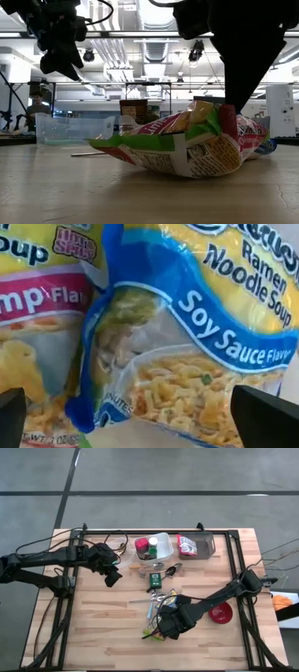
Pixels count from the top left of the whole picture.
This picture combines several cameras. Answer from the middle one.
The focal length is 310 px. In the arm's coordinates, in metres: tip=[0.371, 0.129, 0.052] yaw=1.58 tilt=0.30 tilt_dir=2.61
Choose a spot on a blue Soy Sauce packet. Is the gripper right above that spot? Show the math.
Blue Soy Sauce packet: at (219, 326)
Where the gripper would land: (129, 395)
Offset right in the image ≈ 0.036 m
Offset up in the image ≈ 0.027 m
Image right, in the arm's axes = (cos(yaw), sin(yaw)) = (cos(1.58), sin(1.58)) = (-0.009, 1.000)
Image up, in the arm's axes = (-sin(yaw), cos(yaw)) = (-1.000, -0.009)
Move = offset right * image right + offset up * image up = 0.036 * (-0.009, 1.000) + 0.027 * (-1.000, -0.009) = (-0.027, 0.036) m
Goal = tip + move = (0.371, 0.129) + (-0.027, 0.036) = (0.344, 0.165) m
Length of the move = sqrt((-0.027)^2 + 0.036^2) = 0.045 m
Lined up (within 0.02 m)? 0.045 >= 0.02, so no
